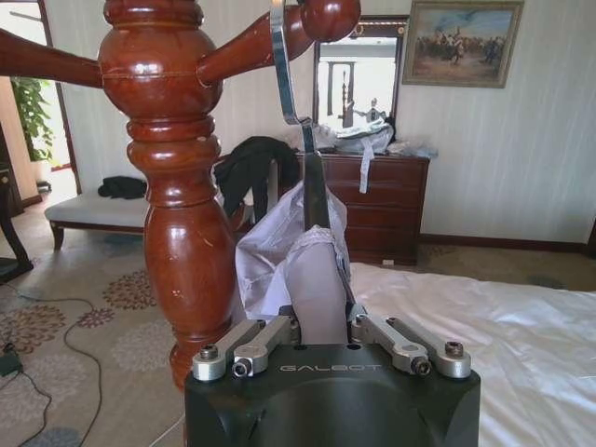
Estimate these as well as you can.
how far apart the red-brown wooden coat stand located at [177, 187] and the spot at pixel [101, 308]
2.48 m

How far away from the viewer does the red-brown wooden coat stand located at [177, 187] sit?
0.29 m

Give me the depth of the spot at pixel [101, 308].
2.39 m

How far apart, point to point, are the spot at pixel [343, 128] and the spot at pixel [108, 190]?
2.26 m

